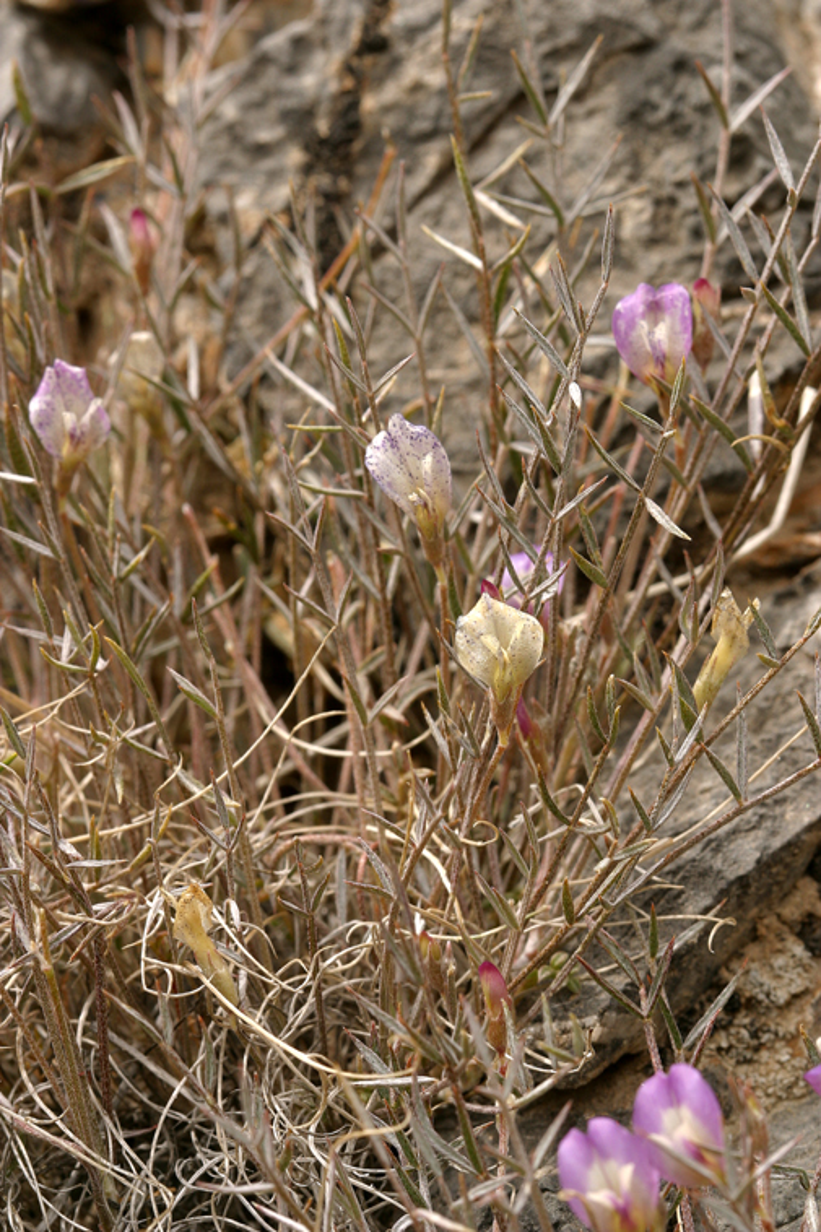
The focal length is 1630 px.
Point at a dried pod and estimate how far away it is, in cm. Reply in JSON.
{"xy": [200, 940], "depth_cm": 23.7}
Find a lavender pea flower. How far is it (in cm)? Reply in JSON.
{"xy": [413, 478], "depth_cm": 23.9}
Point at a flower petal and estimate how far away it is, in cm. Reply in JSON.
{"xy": [681, 1125], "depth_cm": 20.3}
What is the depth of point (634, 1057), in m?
0.268
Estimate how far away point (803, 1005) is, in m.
0.269
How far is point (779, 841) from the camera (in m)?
0.272
